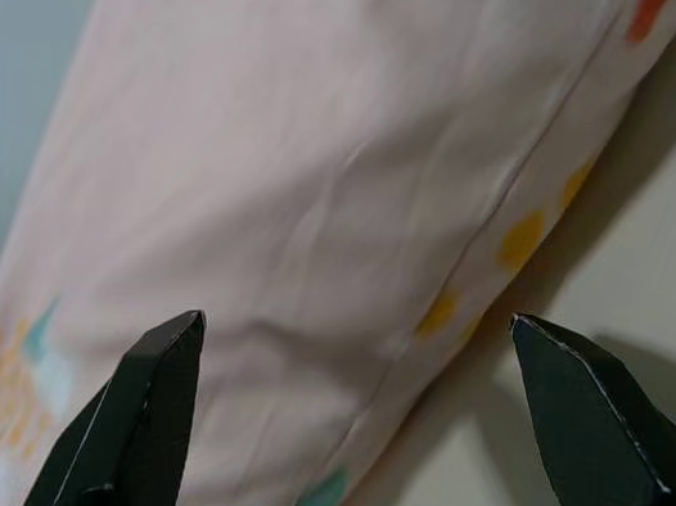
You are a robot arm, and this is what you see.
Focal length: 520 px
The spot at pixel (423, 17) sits 99 mm from the camera.
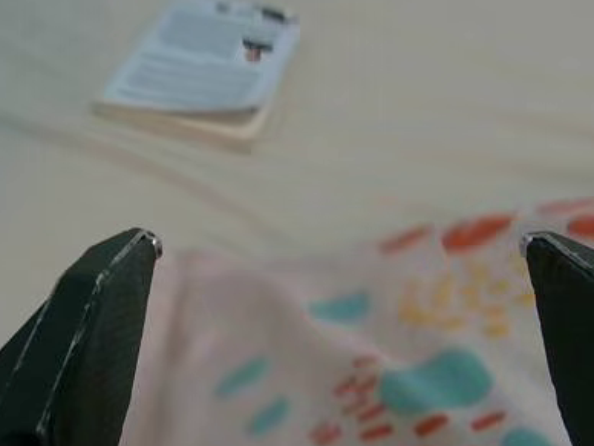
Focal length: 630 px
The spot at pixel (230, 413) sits 267 mm from the camera.
